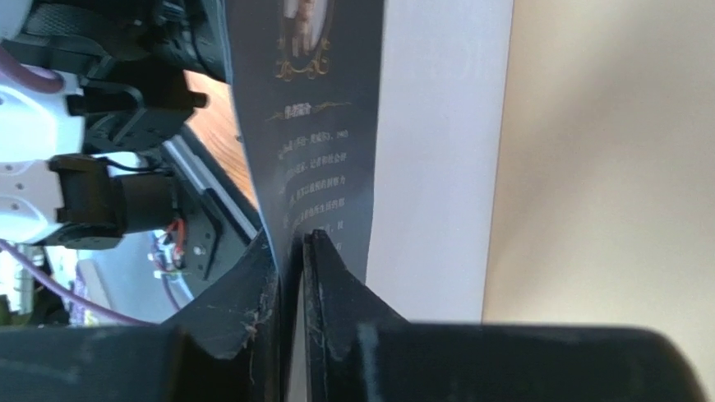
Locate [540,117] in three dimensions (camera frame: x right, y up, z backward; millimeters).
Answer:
(85, 39, -257)

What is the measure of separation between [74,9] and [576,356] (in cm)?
25.2

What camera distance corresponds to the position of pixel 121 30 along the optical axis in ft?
0.805

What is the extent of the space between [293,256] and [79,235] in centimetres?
41.8

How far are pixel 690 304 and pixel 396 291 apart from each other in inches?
4.88

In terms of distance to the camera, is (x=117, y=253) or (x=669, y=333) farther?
(x=117, y=253)

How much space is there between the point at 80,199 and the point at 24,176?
0.054 meters

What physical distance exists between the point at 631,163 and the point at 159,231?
500 millimetres

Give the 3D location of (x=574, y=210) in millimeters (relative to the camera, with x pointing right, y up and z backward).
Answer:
(97, -4, -251)

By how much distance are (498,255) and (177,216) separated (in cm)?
37.3

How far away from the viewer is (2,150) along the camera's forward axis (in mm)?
289

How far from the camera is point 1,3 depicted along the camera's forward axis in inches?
8.72

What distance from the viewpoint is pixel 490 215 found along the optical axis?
11.24 inches

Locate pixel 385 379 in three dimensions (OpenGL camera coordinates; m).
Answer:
(0.002, -0.012, -0.036)

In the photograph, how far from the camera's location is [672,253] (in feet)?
0.737

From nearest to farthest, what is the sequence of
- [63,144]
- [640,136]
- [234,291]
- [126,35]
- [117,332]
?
1. [117,332]
2. [234,291]
3. [640,136]
4. [126,35]
5. [63,144]

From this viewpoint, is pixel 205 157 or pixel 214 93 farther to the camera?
pixel 205 157

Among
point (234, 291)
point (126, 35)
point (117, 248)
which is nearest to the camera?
point (234, 291)

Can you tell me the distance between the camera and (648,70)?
22.2cm

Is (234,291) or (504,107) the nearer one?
(234,291)

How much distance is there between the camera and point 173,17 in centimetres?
25.3

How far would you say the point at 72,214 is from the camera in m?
0.442

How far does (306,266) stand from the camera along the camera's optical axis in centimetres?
11.6
